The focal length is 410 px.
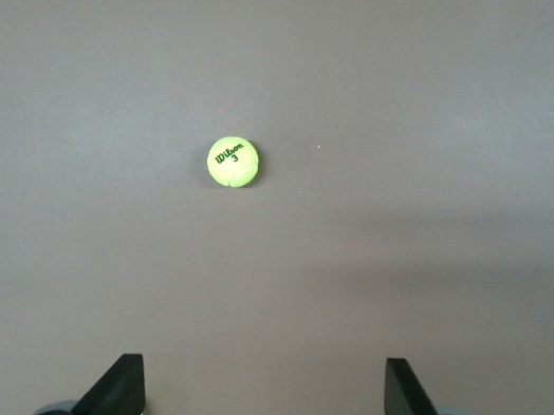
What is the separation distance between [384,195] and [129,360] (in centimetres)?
51.0

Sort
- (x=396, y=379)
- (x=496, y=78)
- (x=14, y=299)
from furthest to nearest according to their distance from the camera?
(x=14, y=299) → (x=496, y=78) → (x=396, y=379)

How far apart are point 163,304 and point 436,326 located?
41.9cm

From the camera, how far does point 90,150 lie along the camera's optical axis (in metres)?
0.60

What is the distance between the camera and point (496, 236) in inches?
23.70

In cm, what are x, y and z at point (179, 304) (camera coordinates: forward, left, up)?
(61.9, 14.8, -14.8)

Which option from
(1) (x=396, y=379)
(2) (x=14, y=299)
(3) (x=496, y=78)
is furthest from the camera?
(2) (x=14, y=299)

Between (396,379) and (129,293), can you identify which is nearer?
(396,379)

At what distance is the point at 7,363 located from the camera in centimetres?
63.2

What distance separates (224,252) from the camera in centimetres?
61.1

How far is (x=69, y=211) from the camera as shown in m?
0.61

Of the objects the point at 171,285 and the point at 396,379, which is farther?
the point at 171,285

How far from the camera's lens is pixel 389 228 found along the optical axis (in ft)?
1.98

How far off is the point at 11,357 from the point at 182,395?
0.883 feet

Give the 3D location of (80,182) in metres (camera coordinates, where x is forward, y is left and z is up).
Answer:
(0.605, 0.285, 0.036)

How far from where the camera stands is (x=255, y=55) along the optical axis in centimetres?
58.5

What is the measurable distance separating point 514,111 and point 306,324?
43.9cm

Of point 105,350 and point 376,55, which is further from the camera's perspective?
point 105,350

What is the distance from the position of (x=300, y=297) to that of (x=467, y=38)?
444 millimetres

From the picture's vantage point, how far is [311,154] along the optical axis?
596mm

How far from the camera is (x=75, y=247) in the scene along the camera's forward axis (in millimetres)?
614

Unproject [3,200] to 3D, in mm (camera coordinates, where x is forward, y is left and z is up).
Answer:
(609, 399, 10)

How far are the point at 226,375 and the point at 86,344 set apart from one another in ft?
0.72
